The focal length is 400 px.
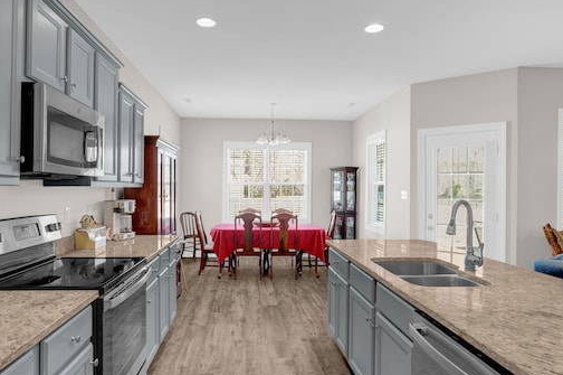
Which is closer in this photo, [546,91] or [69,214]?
[69,214]

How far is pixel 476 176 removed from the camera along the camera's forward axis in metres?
5.10

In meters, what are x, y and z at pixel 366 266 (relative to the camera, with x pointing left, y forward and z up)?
(-0.49, 2.33, -0.46)

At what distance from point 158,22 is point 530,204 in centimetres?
449

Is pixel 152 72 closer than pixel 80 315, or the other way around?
pixel 80 315

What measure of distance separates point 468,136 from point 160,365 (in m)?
4.40

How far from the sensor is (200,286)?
17.7 feet

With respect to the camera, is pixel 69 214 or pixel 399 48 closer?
pixel 69 214

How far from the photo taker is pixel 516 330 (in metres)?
1.30

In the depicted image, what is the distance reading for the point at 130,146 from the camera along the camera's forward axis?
3385mm

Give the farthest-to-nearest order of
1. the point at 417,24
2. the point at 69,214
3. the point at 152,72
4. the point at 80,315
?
the point at 152,72, the point at 417,24, the point at 69,214, the point at 80,315

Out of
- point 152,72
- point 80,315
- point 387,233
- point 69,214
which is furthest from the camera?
point 387,233

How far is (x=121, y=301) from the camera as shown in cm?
189

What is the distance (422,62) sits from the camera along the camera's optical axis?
4510 millimetres

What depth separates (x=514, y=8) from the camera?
3.23 meters

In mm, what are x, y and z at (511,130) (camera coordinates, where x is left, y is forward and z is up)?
(-2698, 4839, 666)

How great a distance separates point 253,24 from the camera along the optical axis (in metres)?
3.46

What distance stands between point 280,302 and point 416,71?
3.17 meters

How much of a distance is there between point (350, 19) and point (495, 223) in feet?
10.3

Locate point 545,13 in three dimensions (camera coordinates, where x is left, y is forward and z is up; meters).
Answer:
(-2.13, 3.36, 1.40)

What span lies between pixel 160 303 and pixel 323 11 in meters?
2.62

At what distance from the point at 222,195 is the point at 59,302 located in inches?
244

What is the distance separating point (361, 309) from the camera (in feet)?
8.08
